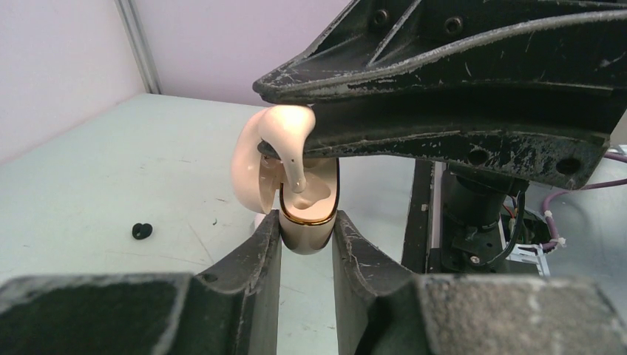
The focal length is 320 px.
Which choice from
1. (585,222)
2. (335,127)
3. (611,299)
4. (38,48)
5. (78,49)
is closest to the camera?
(335,127)

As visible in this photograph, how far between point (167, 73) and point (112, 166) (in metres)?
0.367

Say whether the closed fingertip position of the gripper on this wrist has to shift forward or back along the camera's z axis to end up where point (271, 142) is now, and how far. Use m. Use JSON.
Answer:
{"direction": "back", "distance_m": 0.052}

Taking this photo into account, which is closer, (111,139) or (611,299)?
(611,299)

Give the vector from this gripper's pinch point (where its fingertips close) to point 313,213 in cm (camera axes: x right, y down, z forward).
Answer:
(0.2, -0.5, -3.6)

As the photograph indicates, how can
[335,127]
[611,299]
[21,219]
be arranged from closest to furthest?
[335,127], [611,299], [21,219]

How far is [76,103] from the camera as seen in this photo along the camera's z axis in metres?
0.675

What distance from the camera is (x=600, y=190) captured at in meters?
0.472

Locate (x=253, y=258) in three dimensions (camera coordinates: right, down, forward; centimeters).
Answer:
(-1.7, 2.3, 9.0)

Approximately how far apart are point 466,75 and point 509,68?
1.4cm

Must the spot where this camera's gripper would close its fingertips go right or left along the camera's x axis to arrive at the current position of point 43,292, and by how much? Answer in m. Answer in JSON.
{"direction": "left", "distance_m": 0.026}

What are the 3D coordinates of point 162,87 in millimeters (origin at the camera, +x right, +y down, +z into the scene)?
(-413, -244, 851)

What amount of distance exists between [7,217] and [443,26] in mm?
604

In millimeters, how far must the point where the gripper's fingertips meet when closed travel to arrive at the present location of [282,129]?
65

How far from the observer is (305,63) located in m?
0.107

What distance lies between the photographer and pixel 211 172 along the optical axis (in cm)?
53.1

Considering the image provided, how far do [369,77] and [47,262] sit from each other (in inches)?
18.56

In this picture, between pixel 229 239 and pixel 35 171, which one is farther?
pixel 35 171

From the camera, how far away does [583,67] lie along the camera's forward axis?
98 mm

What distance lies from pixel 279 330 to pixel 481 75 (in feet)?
0.969

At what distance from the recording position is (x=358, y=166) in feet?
1.775

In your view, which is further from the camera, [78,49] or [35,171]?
[78,49]

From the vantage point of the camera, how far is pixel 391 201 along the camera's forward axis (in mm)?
467

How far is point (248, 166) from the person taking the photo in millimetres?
109

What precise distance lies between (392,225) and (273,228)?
0.335 meters

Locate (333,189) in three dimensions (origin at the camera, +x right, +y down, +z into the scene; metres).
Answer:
(0.007, 0.004, 0.122)

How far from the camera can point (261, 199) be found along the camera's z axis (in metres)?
0.108
